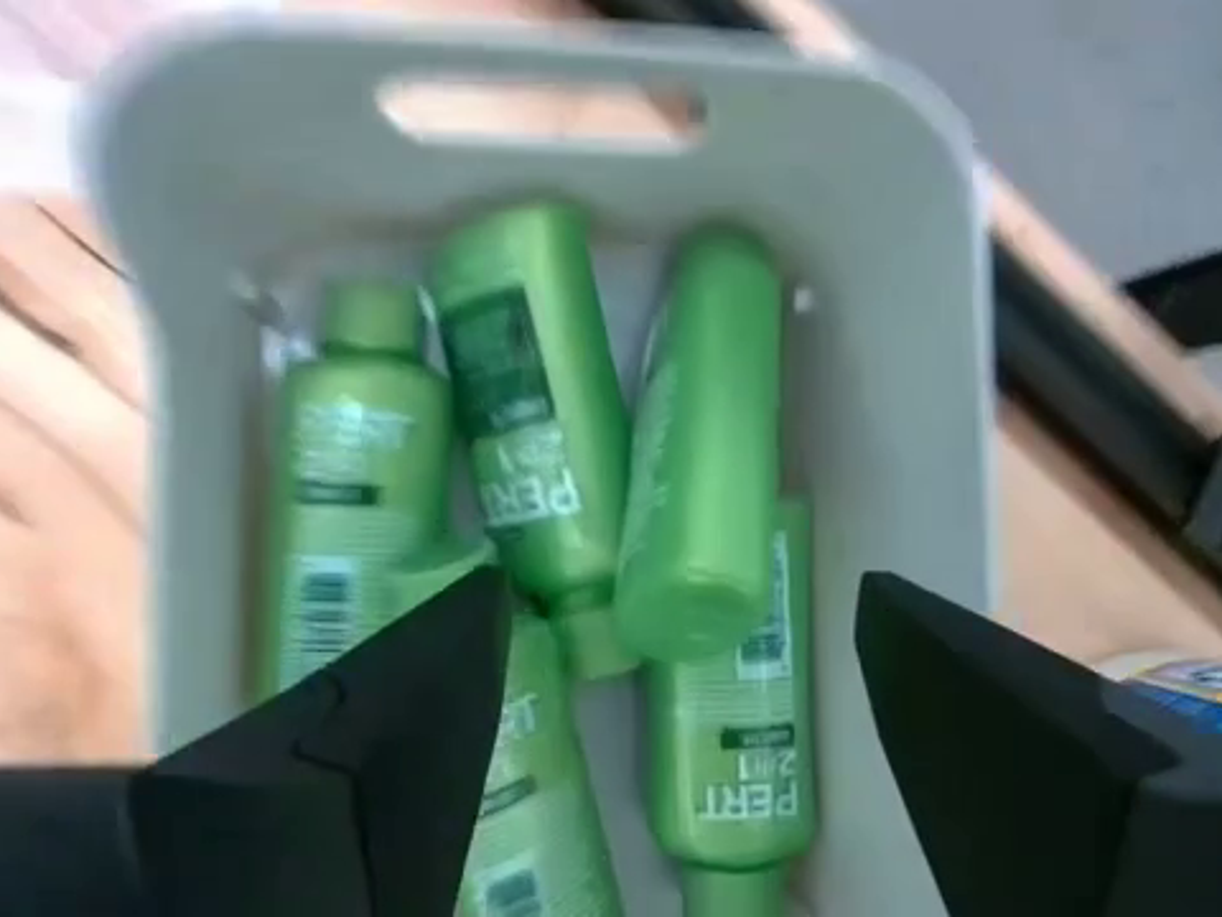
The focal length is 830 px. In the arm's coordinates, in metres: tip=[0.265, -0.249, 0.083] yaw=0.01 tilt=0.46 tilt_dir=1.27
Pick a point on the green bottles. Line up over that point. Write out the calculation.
Green bottles: pixel (698, 510)
Where the gripper would land: (631, 582)
Error right in the picture ≈ 0.011 m
Error up in the picture ≈ 0.013 m
Picture right, in the arm's axes = (cos(yaw), sin(yaw)) = (cos(0.01), sin(0.01)) = (1.000, 0.010)
Picture up, in the arm's axes = (-sin(yaw), cos(yaw)) = (-0.010, 1.000)
Move = error right * picture right + error up * picture up = 0.011 * (1.000, 0.010) + 0.013 * (-0.010, 1.000) = (0.011, 0.013) m
Target = tip + move = (0.265, -0.249) + (0.011, 0.013) = (0.276, -0.236) m
Length of the move = sqrt(0.011^2 + 0.013^2) = 0.017 m
Lined up before moving (within 0.02 m)? 0.017 < 0.02, so yes
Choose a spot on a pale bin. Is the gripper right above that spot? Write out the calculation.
Pale bin: pixel (174, 383)
Where the gripper would land: (631, 582)
Error right in the picture ≈ -0.082 m
Error up in the picture ≈ 0.035 m
Picture right, in the arm's axes = (cos(yaw), sin(yaw)) = (cos(0.01), sin(0.01)) = (1.000, 0.010)
Picture up, in the arm's axes = (-sin(yaw), cos(yaw)) = (-0.010, 1.000)
Move = error right * picture right + error up * picture up = -0.082 * (1.000, 0.010) + 0.035 * (-0.010, 1.000) = (-0.082, 0.034) m
Target = tip + move = (0.265, -0.249) + (-0.082, 0.034) = (0.183, -0.215) m
Length of the move = sqrt((-0.082)^2 + 0.034^2) = 0.089 m
Lined up (within 0.02 m)? 0.089 >= 0.02, so no
